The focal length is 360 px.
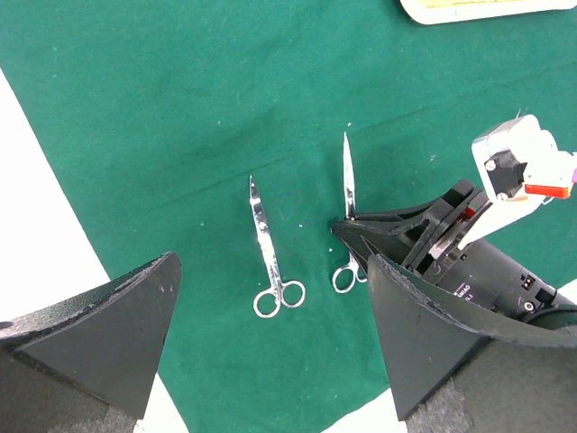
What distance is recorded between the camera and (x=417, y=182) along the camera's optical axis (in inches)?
14.78

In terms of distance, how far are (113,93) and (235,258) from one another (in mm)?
166

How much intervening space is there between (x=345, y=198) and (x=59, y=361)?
0.299 metres

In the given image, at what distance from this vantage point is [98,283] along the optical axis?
0.288 metres

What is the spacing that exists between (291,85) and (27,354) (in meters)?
0.293

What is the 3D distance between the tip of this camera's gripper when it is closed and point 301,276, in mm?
203

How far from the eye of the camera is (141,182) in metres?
0.285

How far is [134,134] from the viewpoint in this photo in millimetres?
278

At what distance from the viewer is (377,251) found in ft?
0.993

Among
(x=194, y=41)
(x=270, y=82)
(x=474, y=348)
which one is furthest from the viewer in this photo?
(x=270, y=82)

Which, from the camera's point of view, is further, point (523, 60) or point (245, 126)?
point (523, 60)

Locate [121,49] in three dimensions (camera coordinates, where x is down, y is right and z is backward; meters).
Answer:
(-0.129, -0.125, -0.265)

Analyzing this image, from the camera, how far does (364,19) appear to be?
32.5cm

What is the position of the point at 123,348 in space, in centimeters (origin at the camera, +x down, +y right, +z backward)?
(3.6, -4.5, -9.8)

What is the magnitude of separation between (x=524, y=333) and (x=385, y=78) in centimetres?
32.0

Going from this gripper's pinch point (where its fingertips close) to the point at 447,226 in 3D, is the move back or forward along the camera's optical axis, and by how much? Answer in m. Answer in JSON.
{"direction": "forward", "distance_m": 0.077}

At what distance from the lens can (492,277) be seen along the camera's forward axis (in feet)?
0.761

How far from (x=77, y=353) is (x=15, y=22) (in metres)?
0.273

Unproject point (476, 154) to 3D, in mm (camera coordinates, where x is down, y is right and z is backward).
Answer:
(-38, 110, -204)

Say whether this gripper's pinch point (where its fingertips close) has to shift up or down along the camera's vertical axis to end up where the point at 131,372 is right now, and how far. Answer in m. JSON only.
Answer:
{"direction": "down", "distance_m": 0.027}

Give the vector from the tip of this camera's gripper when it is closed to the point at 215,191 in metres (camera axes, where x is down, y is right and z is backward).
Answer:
(-0.042, -0.056, -0.157)

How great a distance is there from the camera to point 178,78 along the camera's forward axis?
0.923 feet

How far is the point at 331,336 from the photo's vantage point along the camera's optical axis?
14.59 inches

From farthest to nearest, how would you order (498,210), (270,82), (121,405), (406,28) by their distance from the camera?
(406,28), (270,82), (498,210), (121,405)

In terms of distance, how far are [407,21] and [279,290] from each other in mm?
288

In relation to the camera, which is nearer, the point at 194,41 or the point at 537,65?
the point at 194,41

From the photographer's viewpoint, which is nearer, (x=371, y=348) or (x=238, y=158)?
(x=238, y=158)
